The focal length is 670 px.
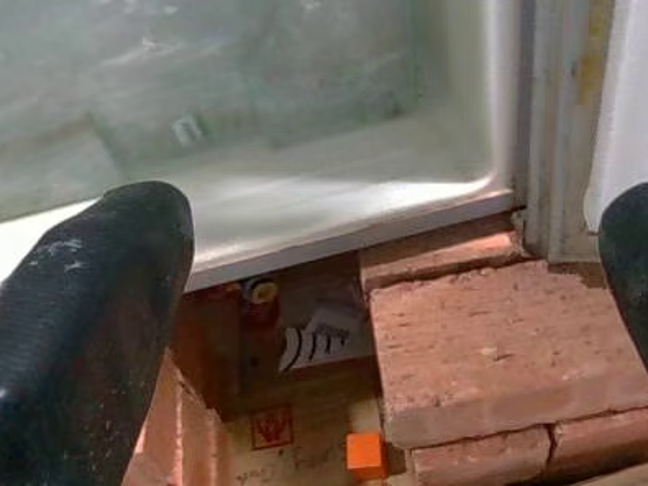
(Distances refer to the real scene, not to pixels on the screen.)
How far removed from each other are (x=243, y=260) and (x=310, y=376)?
0.791 ft

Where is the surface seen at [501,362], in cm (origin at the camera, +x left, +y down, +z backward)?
(-10.6, 7.1, -40.4)

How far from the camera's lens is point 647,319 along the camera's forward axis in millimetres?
89

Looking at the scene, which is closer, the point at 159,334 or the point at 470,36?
the point at 159,334

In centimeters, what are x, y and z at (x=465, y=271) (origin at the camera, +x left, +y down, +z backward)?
(-9.6, 1.9, -45.8)

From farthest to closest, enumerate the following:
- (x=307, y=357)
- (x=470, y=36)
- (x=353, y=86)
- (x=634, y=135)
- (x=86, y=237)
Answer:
(x=307, y=357) → (x=353, y=86) → (x=470, y=36) → (x=634, y=135) → (x=86, y=237)

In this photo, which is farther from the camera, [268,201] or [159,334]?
[268,201]

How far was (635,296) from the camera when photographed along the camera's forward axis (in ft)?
0.300

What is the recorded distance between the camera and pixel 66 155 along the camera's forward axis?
0.466 m

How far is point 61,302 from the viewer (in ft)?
0.219

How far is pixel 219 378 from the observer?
664mm

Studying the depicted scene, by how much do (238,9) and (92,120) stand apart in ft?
0.417

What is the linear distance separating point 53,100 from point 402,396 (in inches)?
11.34

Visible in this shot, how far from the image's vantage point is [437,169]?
43.9 centimetres

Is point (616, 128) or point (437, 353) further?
point (437, 353)

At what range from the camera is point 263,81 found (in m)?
0.448

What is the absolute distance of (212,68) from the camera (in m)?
0.434

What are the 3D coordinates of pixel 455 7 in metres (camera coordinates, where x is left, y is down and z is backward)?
(-0.080, -0.144, -0.397)

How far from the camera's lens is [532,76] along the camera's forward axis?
1.054 ft

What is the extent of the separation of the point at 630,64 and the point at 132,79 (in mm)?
303

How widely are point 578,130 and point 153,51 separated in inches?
10.23

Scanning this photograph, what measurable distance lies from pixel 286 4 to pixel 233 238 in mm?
153

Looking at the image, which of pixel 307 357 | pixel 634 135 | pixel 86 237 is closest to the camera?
pixel 86 237
